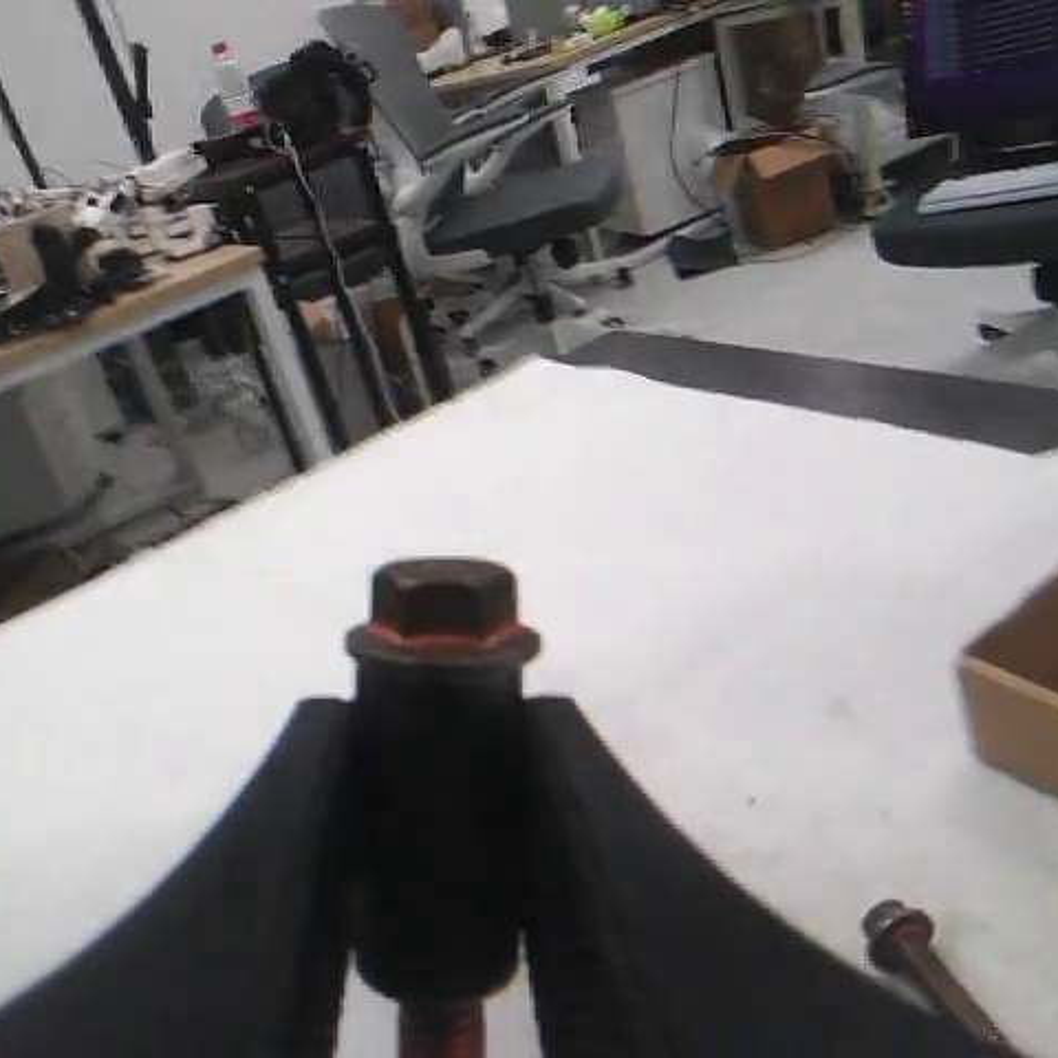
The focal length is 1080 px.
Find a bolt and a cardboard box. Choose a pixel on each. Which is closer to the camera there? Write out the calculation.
Bolt: pixel (898, 931), depth ≈ 29.6 cm
Cardboard box: pixel (779, 181), depth ≈ 310.8 cm
Comparison: 29.6 < 310.8
Answer: bolt
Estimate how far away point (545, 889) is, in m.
0.10
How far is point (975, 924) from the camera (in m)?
0.31
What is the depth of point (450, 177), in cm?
268.3
